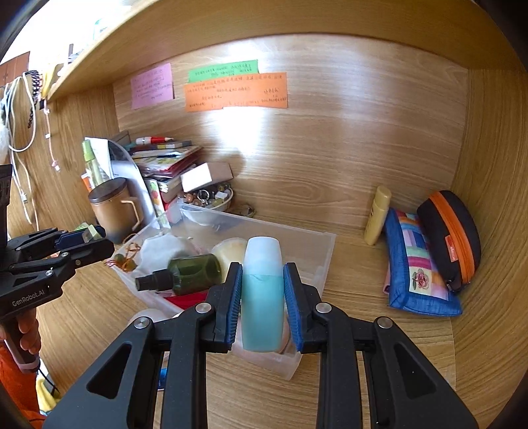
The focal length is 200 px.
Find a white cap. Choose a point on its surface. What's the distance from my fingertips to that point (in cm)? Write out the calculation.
Where the fingertips would meet: at (262, 275), depth ≈ 12.9 cm
White cap: at (262, 256), depth ≈ 12.1 cm
Forward = object depth - fingertip depth = 12.1 - 12.9 = -0.8 cm
Right of the fingertips ≈ 0.0 cm
Down from the fingertips ≈ -1.4 cm
Straight-line distance = sqrt(forward^2 + right^2 + down^2) = sqrt((-0.8)^2 + 0.0^2 + (-1.4)^2) = 1.6 cm
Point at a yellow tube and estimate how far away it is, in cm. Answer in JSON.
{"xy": [378, 214], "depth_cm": 28.8}
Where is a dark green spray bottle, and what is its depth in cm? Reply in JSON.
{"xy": [191, 272], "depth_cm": 19.7}
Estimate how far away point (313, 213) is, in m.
0.39
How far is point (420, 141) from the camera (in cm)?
24.0
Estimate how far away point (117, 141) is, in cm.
39.4
